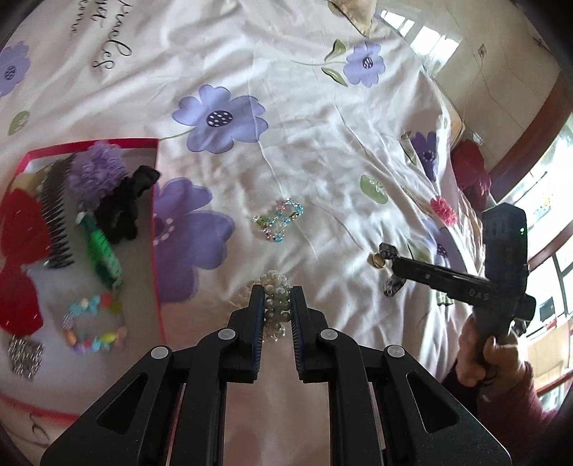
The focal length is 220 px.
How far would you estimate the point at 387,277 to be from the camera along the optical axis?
0.861 ft

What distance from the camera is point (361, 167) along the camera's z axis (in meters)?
0.382

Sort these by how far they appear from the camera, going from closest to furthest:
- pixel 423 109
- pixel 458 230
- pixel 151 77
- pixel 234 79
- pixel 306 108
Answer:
1. pixel 151 77
2. pixel 234 79
3. pixel 306 108
4. pixel 458 230
5. pixel 423 109

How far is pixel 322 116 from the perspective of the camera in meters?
0.427

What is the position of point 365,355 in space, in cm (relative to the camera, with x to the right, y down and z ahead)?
(3.2, 4.3, 6.6)

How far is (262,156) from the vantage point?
313 millimetres

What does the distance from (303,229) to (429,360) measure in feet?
0.797

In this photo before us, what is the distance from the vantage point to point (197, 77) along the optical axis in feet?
1.014

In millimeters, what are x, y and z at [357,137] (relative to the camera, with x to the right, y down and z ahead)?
(190, -231, 459)

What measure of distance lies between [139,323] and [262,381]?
0.352 ft

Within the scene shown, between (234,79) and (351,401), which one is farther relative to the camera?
(234,79)

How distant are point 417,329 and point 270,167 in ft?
0.964

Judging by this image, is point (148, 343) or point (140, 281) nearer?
point (148, 343)

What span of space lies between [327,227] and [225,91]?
0.993 ft

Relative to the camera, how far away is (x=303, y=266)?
229 mm

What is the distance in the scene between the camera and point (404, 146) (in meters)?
0.589

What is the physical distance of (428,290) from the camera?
251 mm

